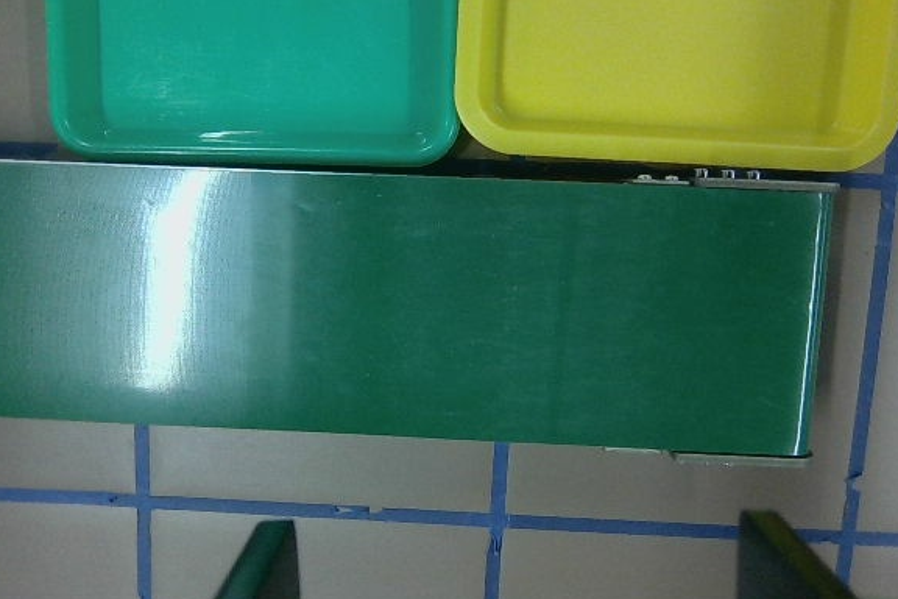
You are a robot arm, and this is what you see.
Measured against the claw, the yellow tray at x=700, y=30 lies right.
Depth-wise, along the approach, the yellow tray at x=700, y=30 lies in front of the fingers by 31.1 centimeters.
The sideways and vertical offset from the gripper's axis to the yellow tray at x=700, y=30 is 13.6 centimeters to the right and 17.4 centimeters up.
